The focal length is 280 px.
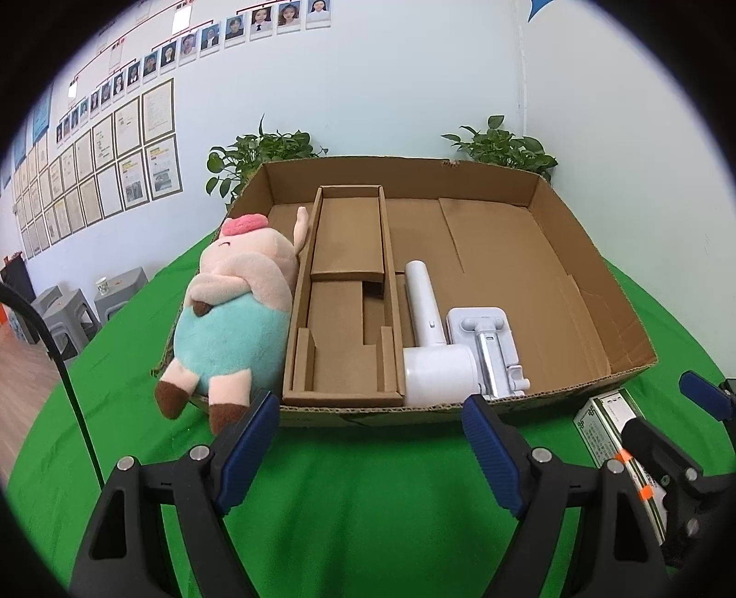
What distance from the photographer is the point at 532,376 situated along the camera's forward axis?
0.248m

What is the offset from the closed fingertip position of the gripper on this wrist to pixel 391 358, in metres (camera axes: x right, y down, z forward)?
(0.015, -0.007, 0.066)

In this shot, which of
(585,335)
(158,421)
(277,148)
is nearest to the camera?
(158,421)

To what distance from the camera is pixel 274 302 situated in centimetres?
19.3

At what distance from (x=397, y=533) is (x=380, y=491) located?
0.037 metres

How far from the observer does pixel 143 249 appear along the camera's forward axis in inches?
48.02

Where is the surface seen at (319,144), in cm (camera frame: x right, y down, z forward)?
(-21.2, -72.9, 101.0)

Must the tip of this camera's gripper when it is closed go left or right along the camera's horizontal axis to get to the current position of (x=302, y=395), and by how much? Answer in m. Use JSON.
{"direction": "left", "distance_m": 0.043}

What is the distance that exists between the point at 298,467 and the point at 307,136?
115.9 centimetres

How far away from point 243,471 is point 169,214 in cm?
157.4

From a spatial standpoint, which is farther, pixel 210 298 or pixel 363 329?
pixel 363 329

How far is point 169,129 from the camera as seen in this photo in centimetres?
88.1

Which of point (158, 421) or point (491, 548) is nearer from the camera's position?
point (491, 548)

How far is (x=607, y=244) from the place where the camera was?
59.9 cm

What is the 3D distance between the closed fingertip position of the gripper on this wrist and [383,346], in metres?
0.074

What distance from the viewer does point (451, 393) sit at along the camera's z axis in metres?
0.194

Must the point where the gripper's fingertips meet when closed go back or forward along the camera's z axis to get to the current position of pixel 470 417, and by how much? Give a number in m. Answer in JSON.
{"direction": "back", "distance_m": 0.025}

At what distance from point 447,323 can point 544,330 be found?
12.1cm

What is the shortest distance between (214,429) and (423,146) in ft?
3.998

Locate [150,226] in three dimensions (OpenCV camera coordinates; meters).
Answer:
(-1.205, -0.510, 1.153)

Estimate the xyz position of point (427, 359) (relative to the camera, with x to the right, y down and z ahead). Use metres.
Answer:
(0.043, 0.030, 0.206)

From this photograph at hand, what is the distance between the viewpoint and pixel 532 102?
0.778 metres

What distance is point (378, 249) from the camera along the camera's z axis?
0.919 ft

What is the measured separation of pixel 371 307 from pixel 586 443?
0.256 metres

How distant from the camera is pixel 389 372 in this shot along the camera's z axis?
0.626 ft

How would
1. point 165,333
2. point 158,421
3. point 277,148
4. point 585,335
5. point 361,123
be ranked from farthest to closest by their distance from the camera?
point 361,123 > point 277,148 > point 165,333 > point 585,335 > point 158,421

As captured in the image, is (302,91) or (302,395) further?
(302,91)
